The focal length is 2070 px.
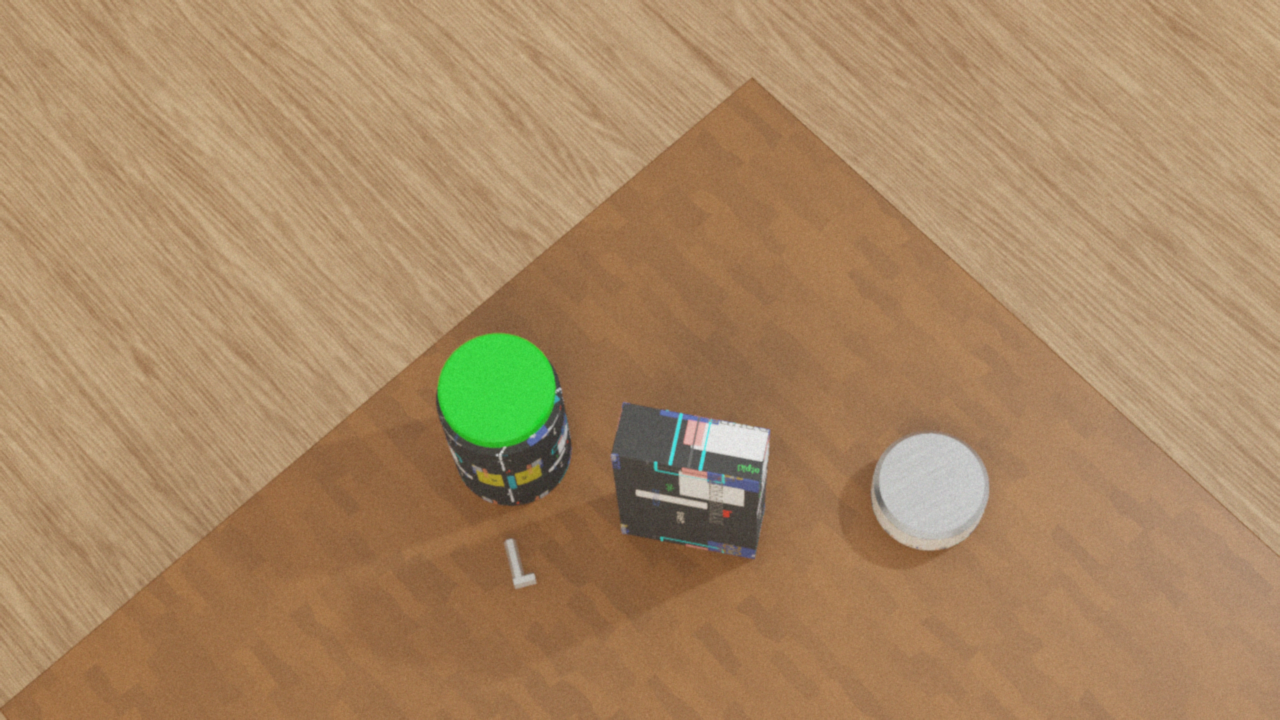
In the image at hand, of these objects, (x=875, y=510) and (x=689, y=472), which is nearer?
(x=689, y=472)

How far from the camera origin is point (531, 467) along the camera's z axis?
58.76 inches

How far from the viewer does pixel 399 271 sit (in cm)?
257.9

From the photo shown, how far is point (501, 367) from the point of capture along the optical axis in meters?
1.457

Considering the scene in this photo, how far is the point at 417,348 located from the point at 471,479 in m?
1.026

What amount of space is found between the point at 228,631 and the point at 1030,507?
0.605 metres

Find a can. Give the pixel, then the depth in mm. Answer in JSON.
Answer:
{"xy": [929, 490], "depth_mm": 1521}

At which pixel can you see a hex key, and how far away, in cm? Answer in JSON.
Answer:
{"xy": [517, 566], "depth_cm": 153.8}

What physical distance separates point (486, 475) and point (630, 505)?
0.352ft

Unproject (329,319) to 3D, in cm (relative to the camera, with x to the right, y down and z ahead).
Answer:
(-38.4, -5.0, 255.7)

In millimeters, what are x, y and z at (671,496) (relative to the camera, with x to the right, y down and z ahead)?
(22, 95, 1445)

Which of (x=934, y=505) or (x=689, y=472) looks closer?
(x=689, y=472)

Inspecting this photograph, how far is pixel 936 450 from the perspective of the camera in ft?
5.027

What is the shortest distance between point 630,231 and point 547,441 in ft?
0.802

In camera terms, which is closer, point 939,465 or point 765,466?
point 765,466

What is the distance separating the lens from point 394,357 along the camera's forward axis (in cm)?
253.5

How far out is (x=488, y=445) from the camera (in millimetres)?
1446

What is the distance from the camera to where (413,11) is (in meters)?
2.721

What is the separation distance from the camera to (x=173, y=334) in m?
2.557
